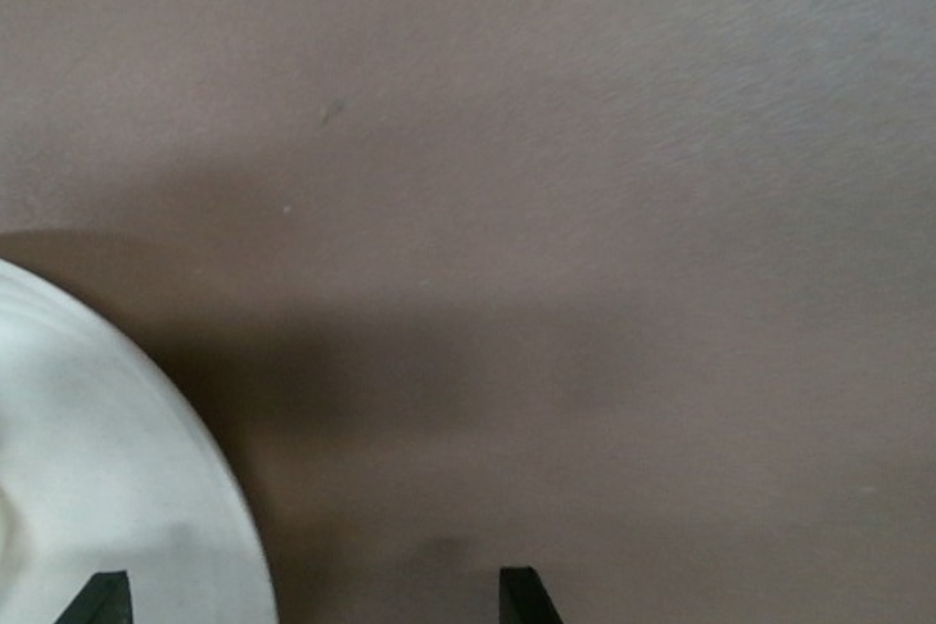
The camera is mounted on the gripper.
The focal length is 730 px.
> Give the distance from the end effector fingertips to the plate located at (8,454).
Roughly 9.2 cm
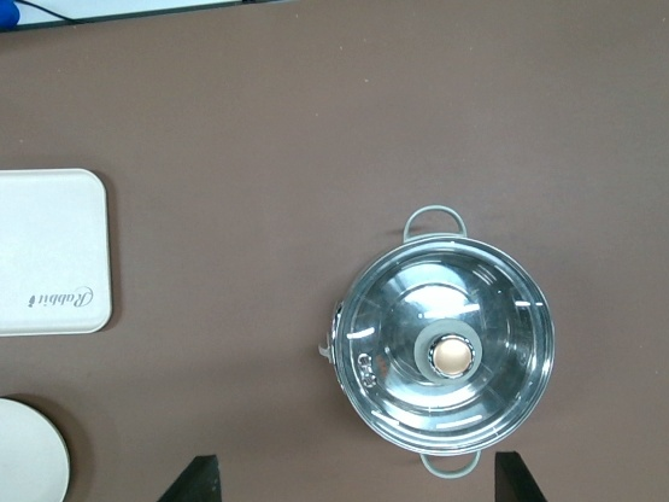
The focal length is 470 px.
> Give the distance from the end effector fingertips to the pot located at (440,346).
Roughly 30.1 cm
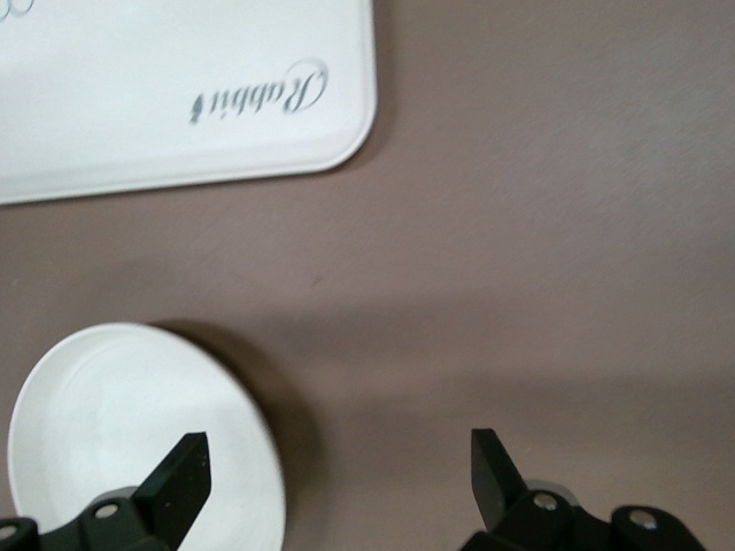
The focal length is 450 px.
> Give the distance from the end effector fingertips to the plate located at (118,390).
Roughly 19.1 cm
